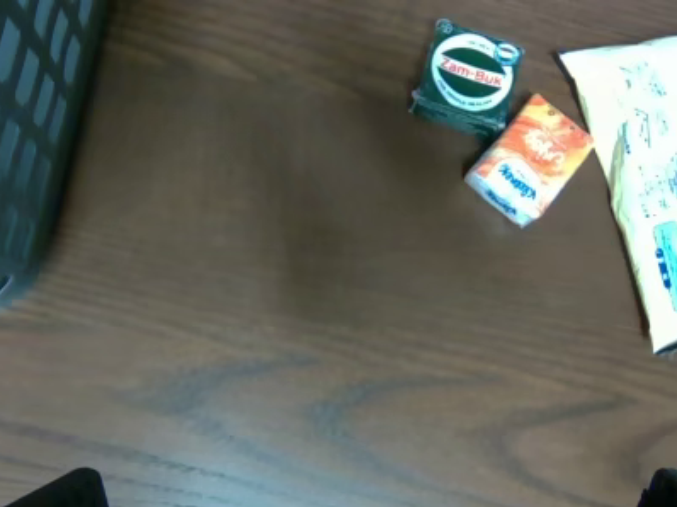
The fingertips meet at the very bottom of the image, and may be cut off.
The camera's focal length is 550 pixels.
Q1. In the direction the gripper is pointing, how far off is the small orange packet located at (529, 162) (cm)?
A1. 29 cm

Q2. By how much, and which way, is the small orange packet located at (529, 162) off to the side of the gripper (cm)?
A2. 10 cm right

